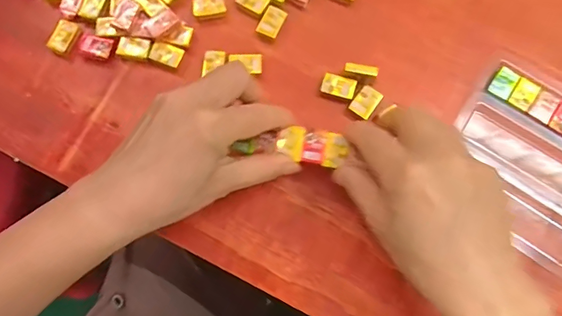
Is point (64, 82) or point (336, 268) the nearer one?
point (336, 268)

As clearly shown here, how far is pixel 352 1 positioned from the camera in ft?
1.11

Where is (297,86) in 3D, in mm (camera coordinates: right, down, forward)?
(13, -56, 326)

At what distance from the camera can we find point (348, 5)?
34.1 centimetres

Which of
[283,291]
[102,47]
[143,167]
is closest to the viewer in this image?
[143,167]

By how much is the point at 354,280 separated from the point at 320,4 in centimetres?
22.0

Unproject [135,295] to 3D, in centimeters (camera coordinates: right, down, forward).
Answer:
(-13.4, 12.7, 37.9)

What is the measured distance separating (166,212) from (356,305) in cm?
15.1

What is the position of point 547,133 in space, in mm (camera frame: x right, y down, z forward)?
(203, -19, 312)

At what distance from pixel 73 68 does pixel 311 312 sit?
0.875 feet

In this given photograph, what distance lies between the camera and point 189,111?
22.9 cm

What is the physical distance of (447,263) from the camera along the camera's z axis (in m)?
0.21

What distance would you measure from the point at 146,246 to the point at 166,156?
0.18 metres

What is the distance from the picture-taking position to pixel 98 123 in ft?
1.06

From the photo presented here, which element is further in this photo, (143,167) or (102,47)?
(102,47)

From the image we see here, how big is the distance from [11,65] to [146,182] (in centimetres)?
19.7

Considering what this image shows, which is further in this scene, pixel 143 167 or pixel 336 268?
pixel 336 268

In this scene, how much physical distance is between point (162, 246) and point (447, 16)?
1.041ft

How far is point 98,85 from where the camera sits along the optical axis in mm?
331

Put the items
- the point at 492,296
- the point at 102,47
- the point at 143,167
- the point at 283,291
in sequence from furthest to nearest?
the point at 102,47
the point at 283,291
the point at 143,167
the point at 492,296

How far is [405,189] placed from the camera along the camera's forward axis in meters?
0.21

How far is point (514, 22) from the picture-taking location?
32.9 centimetres

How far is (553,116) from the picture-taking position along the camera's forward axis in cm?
31.3
